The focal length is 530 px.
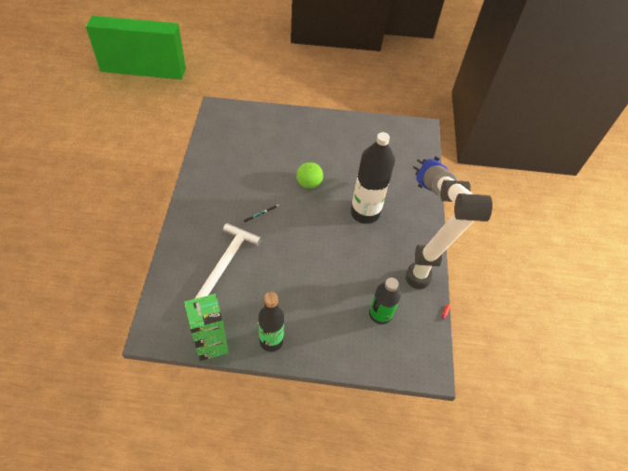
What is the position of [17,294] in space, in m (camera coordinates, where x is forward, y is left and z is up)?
(2.012, 1.172, -0.235)

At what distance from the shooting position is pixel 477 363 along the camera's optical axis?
198.8cm

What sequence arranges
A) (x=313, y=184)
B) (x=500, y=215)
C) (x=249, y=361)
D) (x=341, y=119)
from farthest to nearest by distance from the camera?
(x=500, y=215)
(x=341, y=119)
(x=313, y=184)
(x=249, y=361)

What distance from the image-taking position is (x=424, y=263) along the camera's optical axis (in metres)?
1.343

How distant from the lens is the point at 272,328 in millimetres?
1196

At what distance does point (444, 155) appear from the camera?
101.62 inches

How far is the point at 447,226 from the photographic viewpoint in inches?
44.83

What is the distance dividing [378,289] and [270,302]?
0.299 metres

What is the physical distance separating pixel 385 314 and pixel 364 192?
339 mm

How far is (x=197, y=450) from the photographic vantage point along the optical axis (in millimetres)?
1739

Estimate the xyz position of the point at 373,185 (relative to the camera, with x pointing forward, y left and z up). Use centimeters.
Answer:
(141.1, -15.7, 13.3)

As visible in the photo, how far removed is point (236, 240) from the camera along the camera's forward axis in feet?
4.791

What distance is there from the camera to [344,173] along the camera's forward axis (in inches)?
65.36

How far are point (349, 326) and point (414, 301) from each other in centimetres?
19.2

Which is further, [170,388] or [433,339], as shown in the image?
[170,388]

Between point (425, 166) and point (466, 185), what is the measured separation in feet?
0.622

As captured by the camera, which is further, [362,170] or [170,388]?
[170,388]
